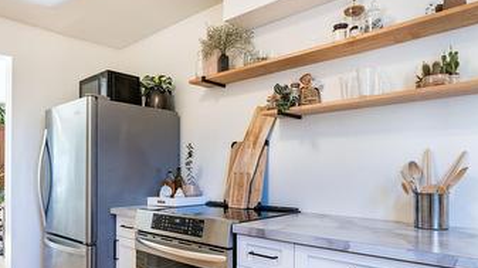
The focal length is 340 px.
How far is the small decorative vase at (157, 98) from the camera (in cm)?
280.7
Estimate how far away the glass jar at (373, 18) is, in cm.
175.1
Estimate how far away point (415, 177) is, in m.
1.60
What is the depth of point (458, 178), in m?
1.46
